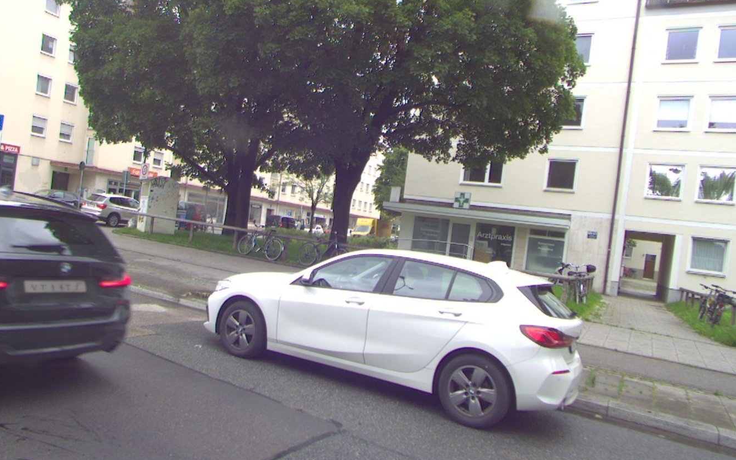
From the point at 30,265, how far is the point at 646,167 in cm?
2687

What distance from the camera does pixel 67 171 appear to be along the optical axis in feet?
125

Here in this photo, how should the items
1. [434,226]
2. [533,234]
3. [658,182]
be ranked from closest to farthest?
[658,182] < [533,234] < [434,226]

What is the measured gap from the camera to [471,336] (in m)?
5.02

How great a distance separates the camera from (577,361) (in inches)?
215

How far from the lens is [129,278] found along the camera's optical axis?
3.83 m

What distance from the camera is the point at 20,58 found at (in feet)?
112

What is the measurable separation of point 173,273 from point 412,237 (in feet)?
64.0

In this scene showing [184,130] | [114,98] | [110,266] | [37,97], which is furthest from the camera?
[37,97]

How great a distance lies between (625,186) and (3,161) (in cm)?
3660

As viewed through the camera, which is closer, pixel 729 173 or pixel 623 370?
pixel 623 370

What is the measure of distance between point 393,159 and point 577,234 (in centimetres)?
2752

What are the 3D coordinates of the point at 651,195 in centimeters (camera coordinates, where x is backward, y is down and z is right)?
(-2559, -146, 1255)

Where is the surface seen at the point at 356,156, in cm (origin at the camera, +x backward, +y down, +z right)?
(-1756, -227, -41)

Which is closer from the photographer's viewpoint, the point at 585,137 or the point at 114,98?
the point at 114,98

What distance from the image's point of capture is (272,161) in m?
30.7

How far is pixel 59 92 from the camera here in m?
37.0

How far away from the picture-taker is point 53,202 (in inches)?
1152

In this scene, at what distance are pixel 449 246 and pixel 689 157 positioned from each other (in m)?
11.1

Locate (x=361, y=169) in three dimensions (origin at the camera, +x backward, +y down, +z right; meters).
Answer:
(-16.96, -1.81, -0.23)

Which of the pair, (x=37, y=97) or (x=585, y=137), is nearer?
(x=585, y=137)

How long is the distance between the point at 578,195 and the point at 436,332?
77.3 ft

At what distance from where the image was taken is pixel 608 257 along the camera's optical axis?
2612cm
